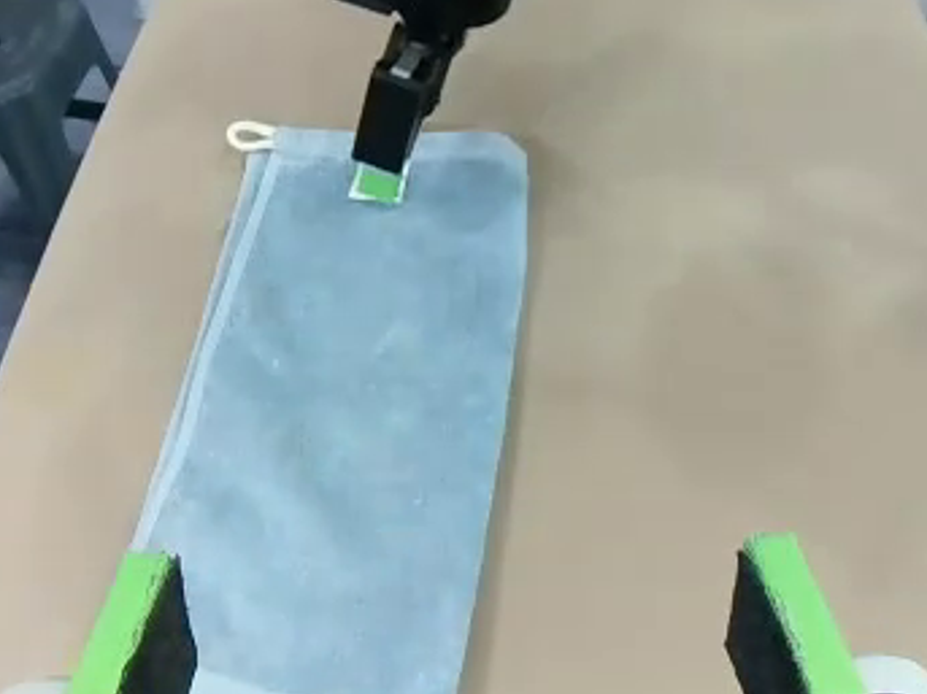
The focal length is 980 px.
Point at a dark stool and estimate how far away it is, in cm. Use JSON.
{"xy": [4, 60], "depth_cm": 130.5}
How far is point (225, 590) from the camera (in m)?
0.440
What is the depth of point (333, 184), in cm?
58.3
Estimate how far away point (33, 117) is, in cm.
130.5
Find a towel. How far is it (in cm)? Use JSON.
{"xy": [320, 492], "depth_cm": 47.1}
